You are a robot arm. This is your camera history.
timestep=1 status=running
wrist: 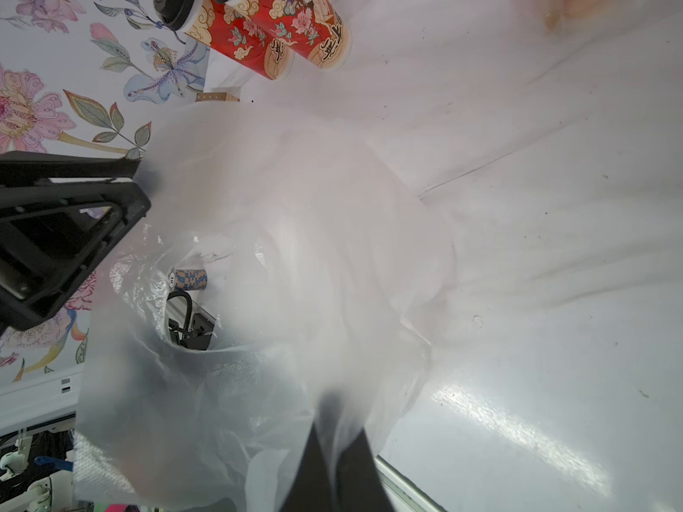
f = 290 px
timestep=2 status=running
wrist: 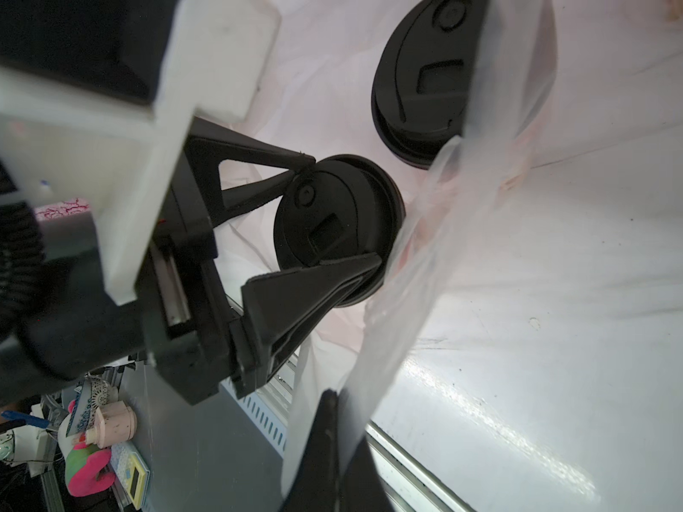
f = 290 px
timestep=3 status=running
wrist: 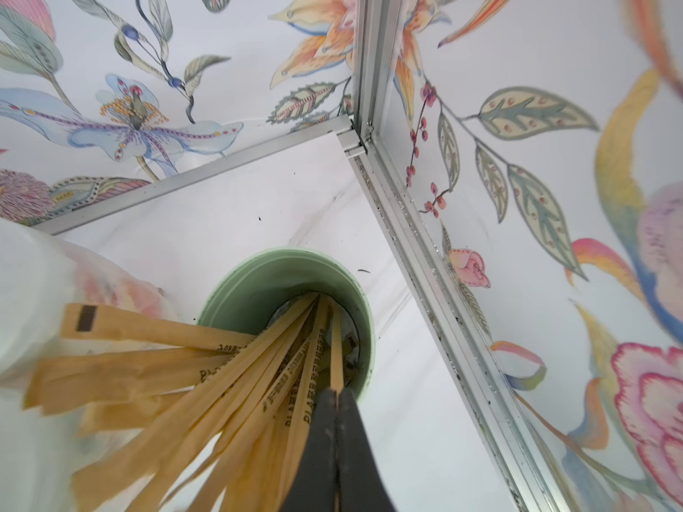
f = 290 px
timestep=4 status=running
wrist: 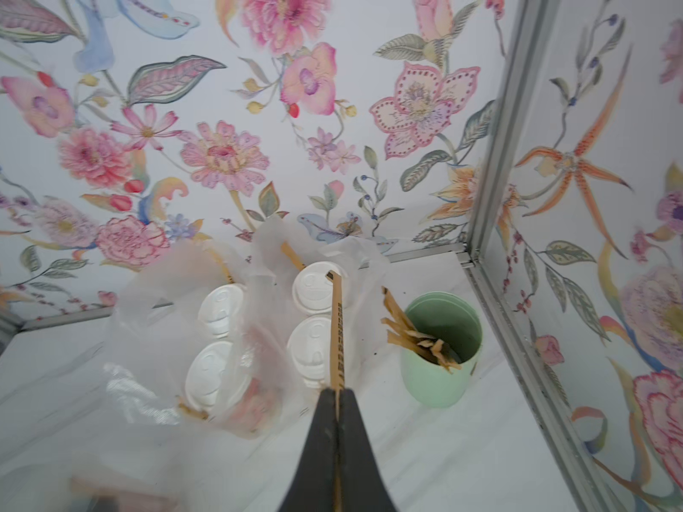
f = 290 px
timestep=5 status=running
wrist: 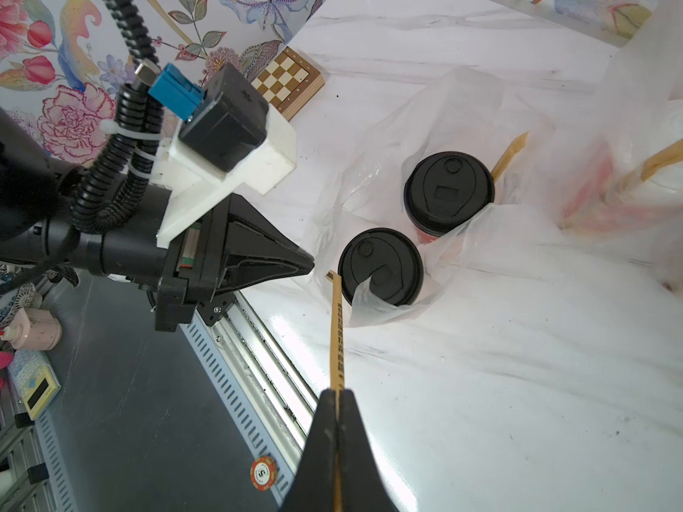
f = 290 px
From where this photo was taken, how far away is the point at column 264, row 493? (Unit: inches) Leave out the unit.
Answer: 17.4
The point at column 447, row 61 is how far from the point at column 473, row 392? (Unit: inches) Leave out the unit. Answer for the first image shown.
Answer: 12.3
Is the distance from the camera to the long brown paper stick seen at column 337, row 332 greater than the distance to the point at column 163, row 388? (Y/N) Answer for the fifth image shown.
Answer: N.
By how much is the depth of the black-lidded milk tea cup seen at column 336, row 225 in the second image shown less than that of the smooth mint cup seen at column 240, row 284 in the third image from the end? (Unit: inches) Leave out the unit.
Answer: 1.2
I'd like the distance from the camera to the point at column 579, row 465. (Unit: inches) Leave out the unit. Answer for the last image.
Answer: 14.0
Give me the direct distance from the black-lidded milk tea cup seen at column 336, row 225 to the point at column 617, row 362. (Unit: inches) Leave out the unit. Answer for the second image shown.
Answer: 9.8
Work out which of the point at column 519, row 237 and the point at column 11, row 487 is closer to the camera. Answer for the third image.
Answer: point at column 11, row 487
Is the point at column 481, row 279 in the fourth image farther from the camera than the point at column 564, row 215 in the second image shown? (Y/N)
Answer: Y.
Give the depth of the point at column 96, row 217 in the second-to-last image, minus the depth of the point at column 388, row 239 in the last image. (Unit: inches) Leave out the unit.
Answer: 10.6
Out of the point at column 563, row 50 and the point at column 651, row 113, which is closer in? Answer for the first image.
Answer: point at column 651, row 113
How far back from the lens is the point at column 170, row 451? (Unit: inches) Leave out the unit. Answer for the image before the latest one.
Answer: 19.3
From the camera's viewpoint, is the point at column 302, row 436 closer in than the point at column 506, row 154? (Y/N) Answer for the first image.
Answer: Y.
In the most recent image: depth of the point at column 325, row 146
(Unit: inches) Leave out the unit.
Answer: 21.8
